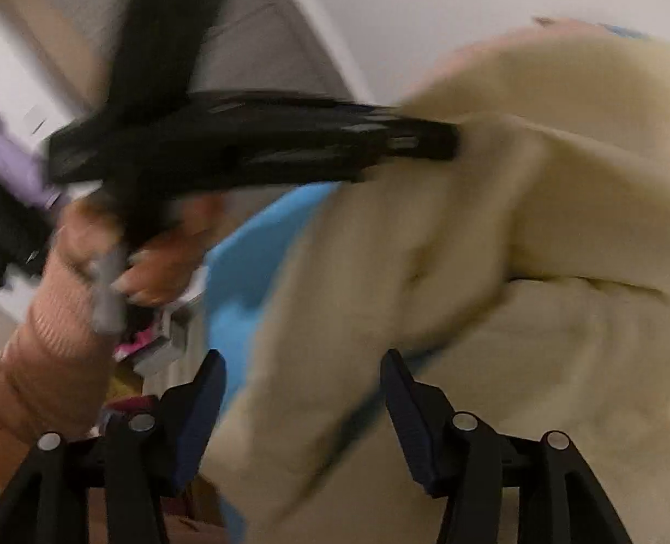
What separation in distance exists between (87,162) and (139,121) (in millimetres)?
28

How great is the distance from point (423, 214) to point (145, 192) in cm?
12.6

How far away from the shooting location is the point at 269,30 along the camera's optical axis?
2.986 feet

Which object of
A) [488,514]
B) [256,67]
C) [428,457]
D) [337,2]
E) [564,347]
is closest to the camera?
[488,514]

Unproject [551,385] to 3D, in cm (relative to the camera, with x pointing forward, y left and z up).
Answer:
(12.3, -9.9, -5.0)

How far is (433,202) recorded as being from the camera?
16.0cm

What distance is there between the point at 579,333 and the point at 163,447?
173 millimetres

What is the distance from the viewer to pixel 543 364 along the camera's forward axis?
0.131m

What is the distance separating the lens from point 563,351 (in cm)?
13.0

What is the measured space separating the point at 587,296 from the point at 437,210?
9.4 centimetres

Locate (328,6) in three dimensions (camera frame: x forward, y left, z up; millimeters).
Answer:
(759, -4, 774)

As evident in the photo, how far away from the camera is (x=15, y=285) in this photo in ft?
4.018

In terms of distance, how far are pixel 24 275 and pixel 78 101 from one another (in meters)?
0.965

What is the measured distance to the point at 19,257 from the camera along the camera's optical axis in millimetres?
1121

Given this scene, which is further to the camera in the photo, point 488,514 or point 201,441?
point 201,441

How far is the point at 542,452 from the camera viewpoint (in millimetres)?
65

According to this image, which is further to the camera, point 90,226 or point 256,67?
point 256,67

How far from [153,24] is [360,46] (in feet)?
3.188

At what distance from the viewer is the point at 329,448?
0.510 ft

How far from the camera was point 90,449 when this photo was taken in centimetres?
6.1

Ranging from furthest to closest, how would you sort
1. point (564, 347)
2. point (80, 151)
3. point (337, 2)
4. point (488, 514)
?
point (337, 2)
point (564, 347)
point (80, 151)
point (488, 514)

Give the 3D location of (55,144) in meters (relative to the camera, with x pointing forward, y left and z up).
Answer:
(0.106, 0.125, 0.060)
